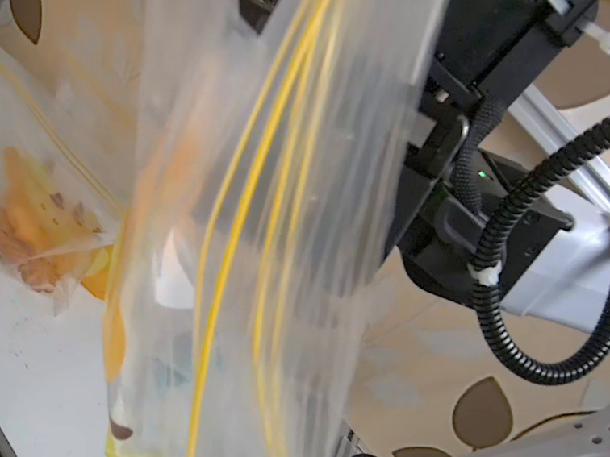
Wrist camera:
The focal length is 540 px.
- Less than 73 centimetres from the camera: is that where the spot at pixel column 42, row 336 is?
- Yes.
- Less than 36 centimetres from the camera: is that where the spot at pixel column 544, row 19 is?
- Yes.
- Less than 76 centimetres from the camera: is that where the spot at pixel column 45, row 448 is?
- Yes.
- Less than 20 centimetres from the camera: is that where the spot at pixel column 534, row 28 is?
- No.
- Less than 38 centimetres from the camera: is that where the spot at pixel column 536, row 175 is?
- Yes.
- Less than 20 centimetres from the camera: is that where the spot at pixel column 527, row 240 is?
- No.
